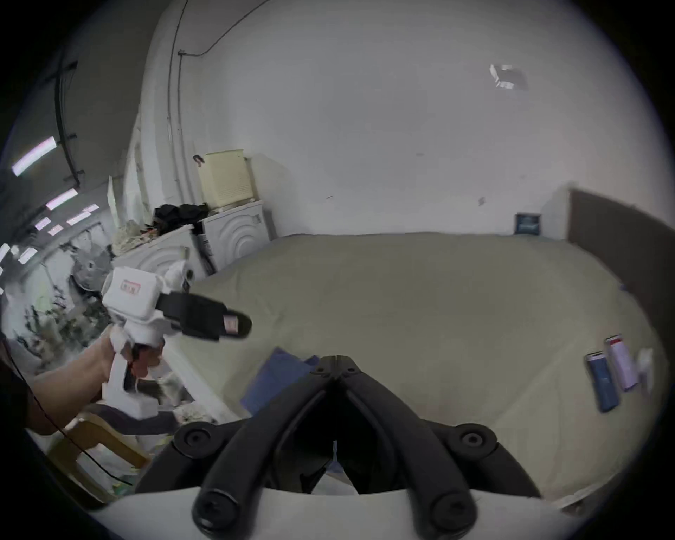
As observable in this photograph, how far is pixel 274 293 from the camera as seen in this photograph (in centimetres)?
69.6

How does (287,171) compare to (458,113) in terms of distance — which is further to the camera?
(287,171)

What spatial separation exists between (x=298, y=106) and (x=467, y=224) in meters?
1.379

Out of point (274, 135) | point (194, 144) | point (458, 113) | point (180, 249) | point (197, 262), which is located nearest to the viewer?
point (458, 113)

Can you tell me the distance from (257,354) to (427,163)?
1.191 metres

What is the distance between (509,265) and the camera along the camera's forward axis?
0.557 meters

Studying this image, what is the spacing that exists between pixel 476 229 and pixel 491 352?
92.9 cm

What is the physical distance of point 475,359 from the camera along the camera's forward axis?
0.301 m

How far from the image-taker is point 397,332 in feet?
1.402

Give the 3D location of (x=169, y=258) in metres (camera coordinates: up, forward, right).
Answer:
(0.067, 0.894, -0.974)

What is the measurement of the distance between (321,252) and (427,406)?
855 mm

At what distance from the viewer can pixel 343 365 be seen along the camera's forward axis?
3.73 inches

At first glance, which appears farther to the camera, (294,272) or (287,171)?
(287,171)

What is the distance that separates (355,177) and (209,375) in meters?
1.252

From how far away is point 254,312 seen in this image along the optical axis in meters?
0.602

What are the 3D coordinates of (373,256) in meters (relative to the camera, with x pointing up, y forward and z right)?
(0.063, 0.871, 0.157)

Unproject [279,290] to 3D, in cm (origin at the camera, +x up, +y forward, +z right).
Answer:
(-7.4, 71.1, -21.4)

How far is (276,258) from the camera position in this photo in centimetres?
106.7

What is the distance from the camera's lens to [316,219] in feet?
4.813

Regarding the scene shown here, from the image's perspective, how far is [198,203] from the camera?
1.715 meters

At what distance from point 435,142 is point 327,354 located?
3.790ft

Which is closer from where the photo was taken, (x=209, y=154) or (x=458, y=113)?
(x=458, y=113)

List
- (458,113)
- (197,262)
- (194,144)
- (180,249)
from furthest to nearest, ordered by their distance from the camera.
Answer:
(194,144) > (197,262) > (180,249) > (458,113)
